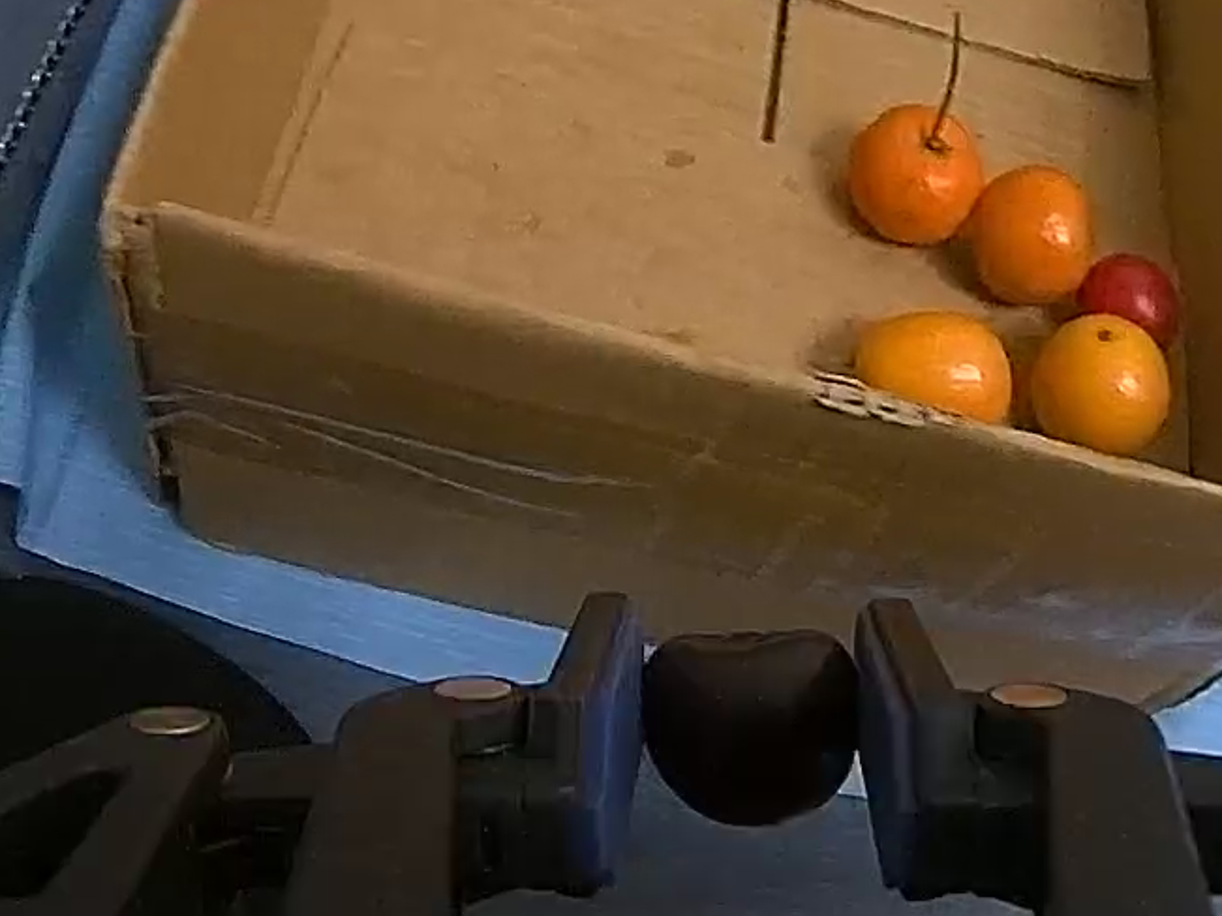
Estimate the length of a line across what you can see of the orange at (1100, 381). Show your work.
Physical size ≈ 3.8 cm
Opposite edges: (1035, 362), (1170, 403)
Size in pixels = √((1170 - 1035)² + (403 - 362)²) = 141 px
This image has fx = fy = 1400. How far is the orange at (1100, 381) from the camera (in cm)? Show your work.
Depth = focal length × physical size / size in pixels = 1400 × 3.8 / 141 = 37.7 cm
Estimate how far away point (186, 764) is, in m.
0.086
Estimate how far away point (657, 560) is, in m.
0.306
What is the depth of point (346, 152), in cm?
35.8
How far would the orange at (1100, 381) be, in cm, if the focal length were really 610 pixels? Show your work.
Depth = focal length × physical size / size in pixels = 610 × 3.8 / 141 = 16.4 cm
